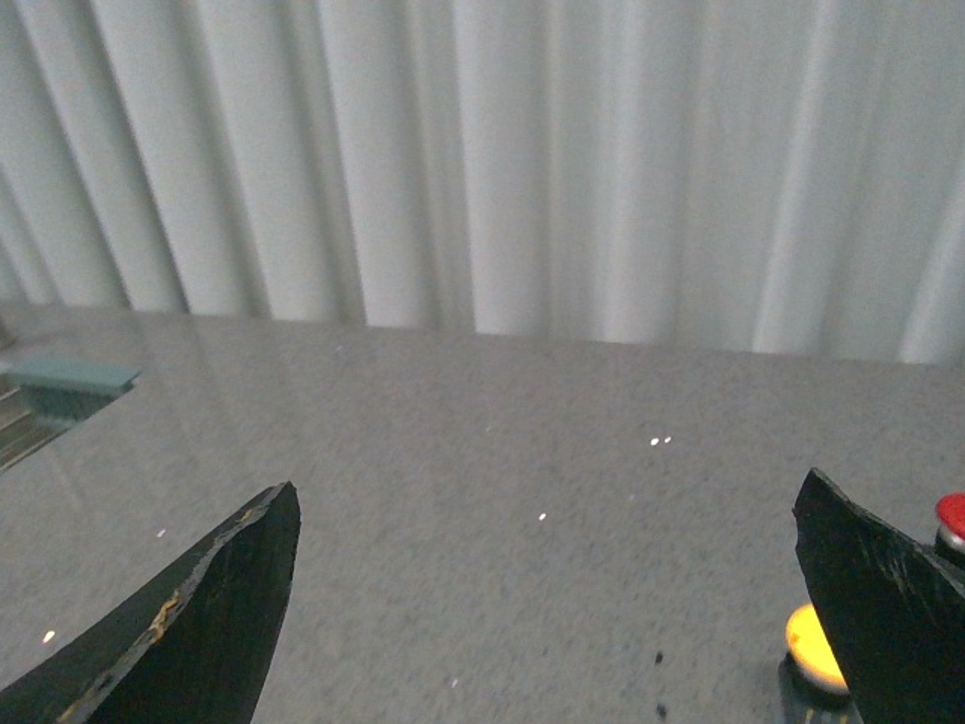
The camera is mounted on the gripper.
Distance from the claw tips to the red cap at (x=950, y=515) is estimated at 31.8 centimeters.
